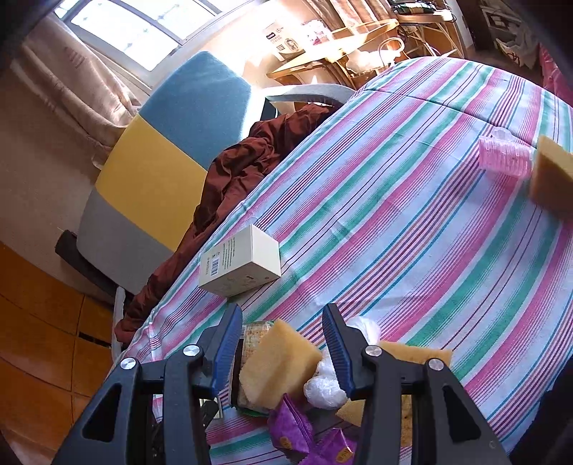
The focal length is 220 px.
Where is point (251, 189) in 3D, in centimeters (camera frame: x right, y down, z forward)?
(-6.4, -12.5, 44.1)

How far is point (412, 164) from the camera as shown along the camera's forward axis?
20.0cm

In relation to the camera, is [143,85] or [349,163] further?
[143,85]

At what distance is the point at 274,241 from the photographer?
27.3 cm

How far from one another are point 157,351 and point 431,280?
43.2 cm

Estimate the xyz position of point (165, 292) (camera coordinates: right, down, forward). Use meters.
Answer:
(-0.247, 0.091, 0.413)

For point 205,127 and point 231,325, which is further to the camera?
point 205,127

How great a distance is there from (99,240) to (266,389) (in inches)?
41.43

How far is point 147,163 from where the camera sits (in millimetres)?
707

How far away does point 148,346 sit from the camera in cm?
35.8

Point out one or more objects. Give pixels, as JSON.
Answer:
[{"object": "pink hair roller", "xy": [505, 157]}]

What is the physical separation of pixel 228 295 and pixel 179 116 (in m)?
0.77

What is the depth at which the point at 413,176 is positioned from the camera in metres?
0.20

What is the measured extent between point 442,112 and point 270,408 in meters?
0.38

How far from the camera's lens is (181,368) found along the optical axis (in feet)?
0.23

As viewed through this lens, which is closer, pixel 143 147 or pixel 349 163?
pixel 349 163

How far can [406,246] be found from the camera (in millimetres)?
178

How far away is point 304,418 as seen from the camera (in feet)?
0.44
